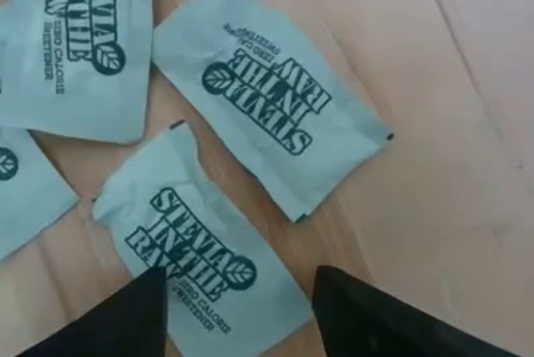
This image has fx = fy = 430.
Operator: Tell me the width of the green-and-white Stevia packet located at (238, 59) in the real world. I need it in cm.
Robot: 3.3 cm
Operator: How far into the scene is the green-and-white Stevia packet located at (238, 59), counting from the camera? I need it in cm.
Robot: 11.0 cm
